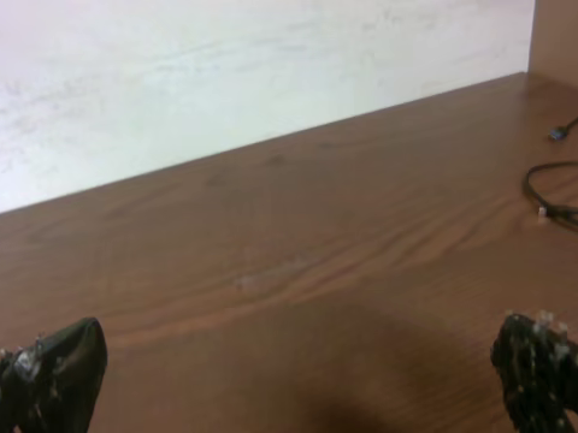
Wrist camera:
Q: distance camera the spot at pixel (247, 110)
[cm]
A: Roughly 59.1 centimeters.
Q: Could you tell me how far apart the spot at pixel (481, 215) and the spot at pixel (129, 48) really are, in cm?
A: Somewhere around 47.5 centimeters.
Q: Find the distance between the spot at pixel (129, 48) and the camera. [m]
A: Around 0.514 meters.
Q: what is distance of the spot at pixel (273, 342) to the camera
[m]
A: That's 0.302 meters.
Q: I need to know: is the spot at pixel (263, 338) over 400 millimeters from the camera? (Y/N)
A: N
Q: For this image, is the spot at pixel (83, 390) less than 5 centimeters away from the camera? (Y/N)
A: N
